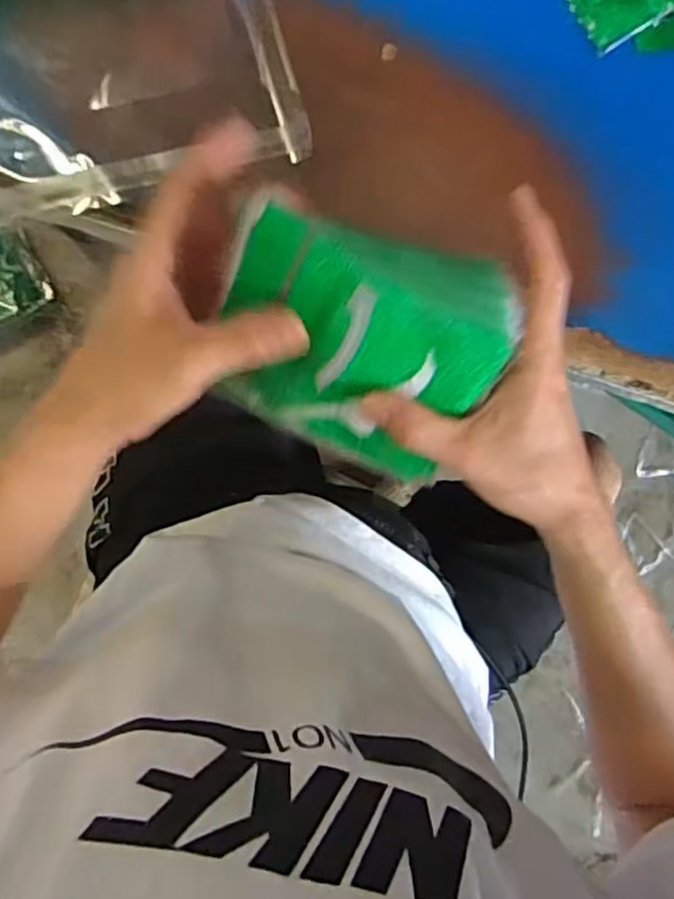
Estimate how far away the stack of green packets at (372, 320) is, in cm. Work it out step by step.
Endpoints: (222, 298), (499, 381)
Physical size ≈ 14.5 cm
Apparent size = √((499 - 222)² + (381 - 298)²) = 289 px
Focal length ≈ 670 px
Distance from the camera = focal length × physical size / apparent size = 670 × 14.5 / 289 = 33.6 cm
